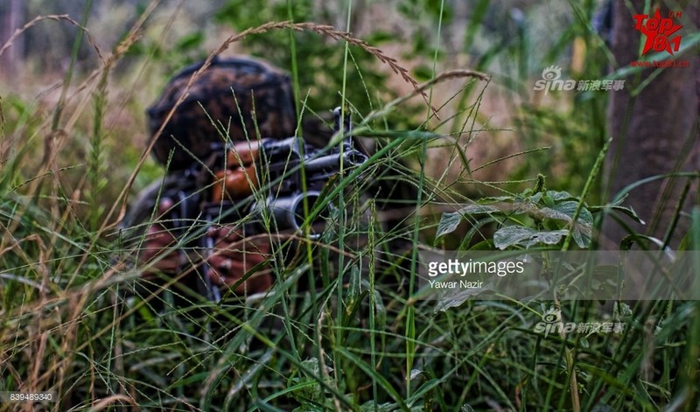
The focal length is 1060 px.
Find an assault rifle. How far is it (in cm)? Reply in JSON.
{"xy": [257, 190], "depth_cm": 166.1}
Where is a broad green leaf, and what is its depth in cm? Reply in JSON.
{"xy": [526, 236], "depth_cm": 128.4}
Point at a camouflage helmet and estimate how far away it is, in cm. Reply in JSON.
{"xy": [220, 108], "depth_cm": 224.7}
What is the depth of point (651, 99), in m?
2.000
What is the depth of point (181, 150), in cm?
229.8
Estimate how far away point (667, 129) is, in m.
1.993
